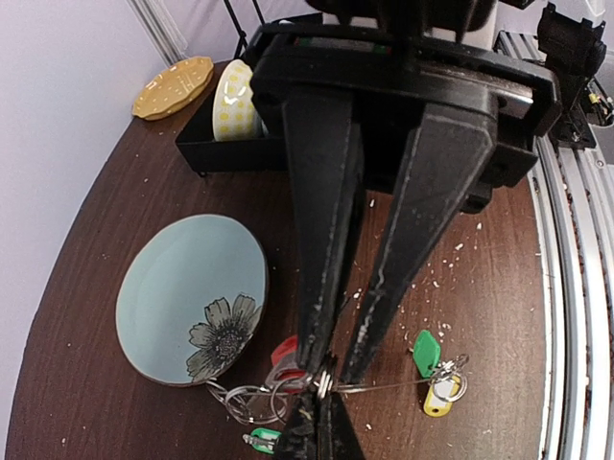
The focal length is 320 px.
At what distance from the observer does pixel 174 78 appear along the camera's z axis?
1.978 feet

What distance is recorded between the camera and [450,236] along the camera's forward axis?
0.303 meters

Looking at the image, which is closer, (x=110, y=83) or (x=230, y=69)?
(x=230, y=69)

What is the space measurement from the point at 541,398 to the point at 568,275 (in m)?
0.123

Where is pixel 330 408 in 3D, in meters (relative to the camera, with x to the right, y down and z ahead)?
(0.004, 0.046, 0.079)

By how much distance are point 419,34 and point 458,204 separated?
55 mm

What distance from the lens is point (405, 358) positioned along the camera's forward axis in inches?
10.21

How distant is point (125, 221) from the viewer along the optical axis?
429 mm

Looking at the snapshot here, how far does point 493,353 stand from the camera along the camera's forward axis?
0.790 ft

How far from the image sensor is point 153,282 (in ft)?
1.137

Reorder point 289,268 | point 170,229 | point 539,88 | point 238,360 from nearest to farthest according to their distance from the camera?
point 539,88
point 238,360
point 289,268
point 170,229

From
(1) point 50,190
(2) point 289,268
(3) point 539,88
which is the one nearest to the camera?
(3) point 539,88

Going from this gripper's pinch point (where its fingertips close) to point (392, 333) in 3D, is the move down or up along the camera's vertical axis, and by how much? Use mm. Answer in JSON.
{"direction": "down", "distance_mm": 31}

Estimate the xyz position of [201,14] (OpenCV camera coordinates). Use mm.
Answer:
(-249, -490, 557)

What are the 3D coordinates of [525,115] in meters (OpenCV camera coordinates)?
(0.067, -0.040, 0.084)

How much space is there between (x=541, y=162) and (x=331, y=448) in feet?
1.314

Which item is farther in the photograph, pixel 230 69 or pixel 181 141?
pixel 181 141

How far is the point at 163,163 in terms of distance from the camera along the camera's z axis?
47.2 centimetres

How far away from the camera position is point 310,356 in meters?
0.086

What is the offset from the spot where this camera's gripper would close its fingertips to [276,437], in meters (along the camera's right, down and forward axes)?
(-0.036, 0.122, 0.153)

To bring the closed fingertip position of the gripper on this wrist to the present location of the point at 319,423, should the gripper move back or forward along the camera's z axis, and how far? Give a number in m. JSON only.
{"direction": "back", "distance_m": 0.018}

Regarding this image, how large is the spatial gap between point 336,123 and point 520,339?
10.46 inches

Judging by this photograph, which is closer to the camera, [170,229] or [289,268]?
[289,268]

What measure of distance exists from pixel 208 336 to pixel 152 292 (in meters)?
0.099

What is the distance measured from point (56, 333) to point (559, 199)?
694 mm

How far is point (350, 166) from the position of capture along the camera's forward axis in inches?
3.28

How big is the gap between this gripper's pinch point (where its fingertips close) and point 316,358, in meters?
0.020
